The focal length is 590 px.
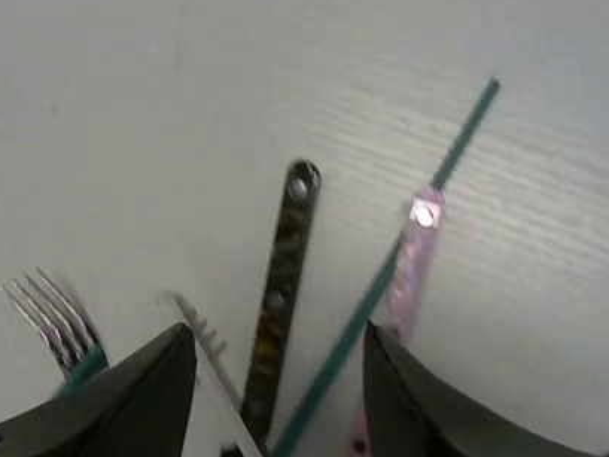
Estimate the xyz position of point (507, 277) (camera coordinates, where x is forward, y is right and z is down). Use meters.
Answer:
(0.225, 0.078, 0.019)

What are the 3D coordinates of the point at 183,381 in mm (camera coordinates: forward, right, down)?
(131, -28, 35)

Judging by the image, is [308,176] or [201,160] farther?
[201,160]

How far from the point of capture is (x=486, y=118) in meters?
0.23

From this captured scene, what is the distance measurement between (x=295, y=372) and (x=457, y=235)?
3.40 inches

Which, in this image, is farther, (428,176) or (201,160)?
(201,160)

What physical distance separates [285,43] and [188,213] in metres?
0.08

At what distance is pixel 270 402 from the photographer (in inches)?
9.28

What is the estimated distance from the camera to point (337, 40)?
245 mm

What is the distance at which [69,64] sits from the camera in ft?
0.89

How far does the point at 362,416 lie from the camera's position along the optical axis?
0.742ft

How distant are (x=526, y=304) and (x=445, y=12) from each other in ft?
0.39

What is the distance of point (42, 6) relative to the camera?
10.87 inches

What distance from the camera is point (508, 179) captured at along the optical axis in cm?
22.8

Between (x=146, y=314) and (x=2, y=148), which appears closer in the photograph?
(x=146, y=314)

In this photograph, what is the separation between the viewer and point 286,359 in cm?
24.0

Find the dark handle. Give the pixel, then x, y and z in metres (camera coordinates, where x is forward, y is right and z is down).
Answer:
(280, 267), at (0.235, -0.010, 0.016)

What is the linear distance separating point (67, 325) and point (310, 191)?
0.13m
